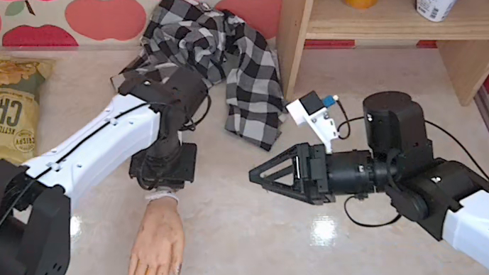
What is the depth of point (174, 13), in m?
1.169
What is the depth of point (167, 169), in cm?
78.5
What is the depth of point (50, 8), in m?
1.188
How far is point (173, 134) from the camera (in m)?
0.691
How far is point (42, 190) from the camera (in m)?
0.515
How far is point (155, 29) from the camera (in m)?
1.153
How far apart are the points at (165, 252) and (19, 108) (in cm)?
44.7
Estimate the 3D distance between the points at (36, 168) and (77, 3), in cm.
71.5
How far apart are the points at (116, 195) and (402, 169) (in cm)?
55.7
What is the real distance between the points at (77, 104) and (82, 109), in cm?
1.6
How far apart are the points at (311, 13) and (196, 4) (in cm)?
31.7
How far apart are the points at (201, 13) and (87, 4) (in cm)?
26.0
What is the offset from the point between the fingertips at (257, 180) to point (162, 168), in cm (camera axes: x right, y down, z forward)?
-13.6, -0.8, 5.4
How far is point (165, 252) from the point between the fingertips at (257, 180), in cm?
19.1
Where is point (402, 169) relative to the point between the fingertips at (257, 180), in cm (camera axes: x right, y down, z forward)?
15.8, -3.0, -11.1
